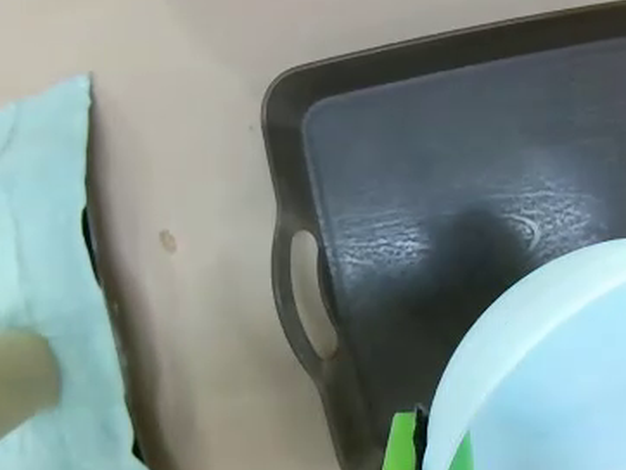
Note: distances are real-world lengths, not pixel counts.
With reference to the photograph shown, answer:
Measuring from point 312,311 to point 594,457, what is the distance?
0.238 meters

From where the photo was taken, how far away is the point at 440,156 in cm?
35.9

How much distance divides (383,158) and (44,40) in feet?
0.849

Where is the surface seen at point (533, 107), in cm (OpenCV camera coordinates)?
(13.0, -7.6, 35.1)

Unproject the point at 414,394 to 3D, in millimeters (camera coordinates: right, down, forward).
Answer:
(59, 96, 364)

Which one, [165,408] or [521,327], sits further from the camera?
[165,408]

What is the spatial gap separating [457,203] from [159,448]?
0.269 meters

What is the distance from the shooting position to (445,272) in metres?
0.358

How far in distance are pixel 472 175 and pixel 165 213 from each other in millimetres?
202

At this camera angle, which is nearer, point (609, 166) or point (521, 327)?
point (521, 327)

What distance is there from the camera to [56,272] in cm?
39.8

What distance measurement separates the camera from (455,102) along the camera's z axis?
1.182 ft

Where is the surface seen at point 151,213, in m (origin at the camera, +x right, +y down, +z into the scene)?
(-0.110, -0.014, 0.414)

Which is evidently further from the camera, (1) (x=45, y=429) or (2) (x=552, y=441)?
(1) (x=45, y=429)

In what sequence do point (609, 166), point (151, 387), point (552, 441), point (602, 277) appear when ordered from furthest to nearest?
point (151, 387)
point (609, 166)
point (552, 441)
point (602, 277)

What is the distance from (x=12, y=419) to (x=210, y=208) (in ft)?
0.616

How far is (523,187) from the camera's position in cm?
35.0

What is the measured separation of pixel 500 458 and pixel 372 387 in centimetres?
20.7

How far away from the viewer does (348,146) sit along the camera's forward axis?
372 mm

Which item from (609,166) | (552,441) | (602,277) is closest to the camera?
(602,277)

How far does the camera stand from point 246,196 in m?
0.405

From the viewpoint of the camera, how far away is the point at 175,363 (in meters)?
0.421

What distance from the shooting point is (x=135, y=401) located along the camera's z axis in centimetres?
42.3
